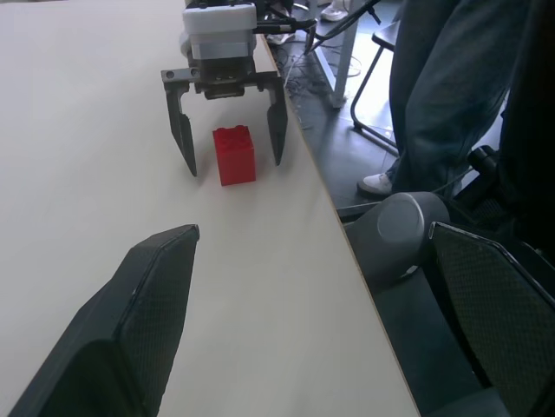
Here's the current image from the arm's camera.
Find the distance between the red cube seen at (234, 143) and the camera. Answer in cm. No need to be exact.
27 cm
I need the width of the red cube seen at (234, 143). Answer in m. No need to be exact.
0.03 m
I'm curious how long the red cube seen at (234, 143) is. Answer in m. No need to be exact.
0.04 m
